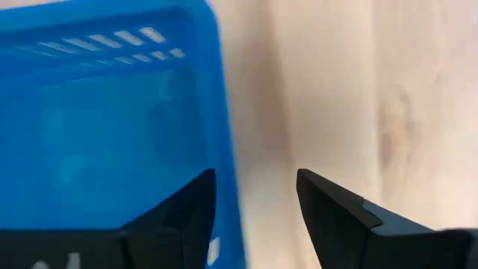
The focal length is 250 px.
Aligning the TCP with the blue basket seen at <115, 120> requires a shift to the left.
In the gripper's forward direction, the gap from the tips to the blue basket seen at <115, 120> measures 1.9 centimeters.
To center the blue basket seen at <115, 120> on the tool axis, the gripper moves 7.1 centimeters left and 2.1 centimeters up.
